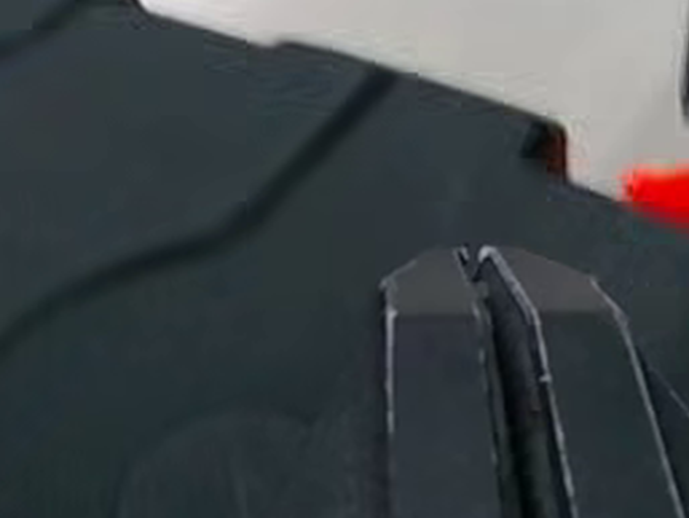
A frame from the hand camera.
Need to know the nearer one: point (518, 385) or point (323, 124). -> point (518, 385)
Give the depth of point (167, 269) relative to the camera. (in millimeters) -> 124
Which object lies further away from the lens, point (46, 452) or point (320, 468)? -> point (46, 452)
quick q: point (210, 216) farther from cam than point (615, 454)? -> yes
What's the 3D distance point (167, 269) to point (323, 124)? (in millimeters) -> 31
